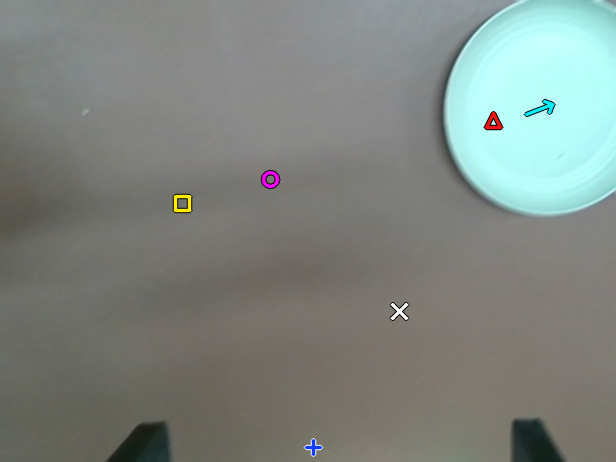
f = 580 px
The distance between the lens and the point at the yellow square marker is 659 mm.
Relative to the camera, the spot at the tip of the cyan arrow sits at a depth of 579 mm.
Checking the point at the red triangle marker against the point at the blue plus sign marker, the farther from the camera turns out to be the point at the blue plus sign marker.
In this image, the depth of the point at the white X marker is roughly 668 mm.
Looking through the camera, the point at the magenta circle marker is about 640 mm away.
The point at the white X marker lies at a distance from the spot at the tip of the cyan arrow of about 285 mm.
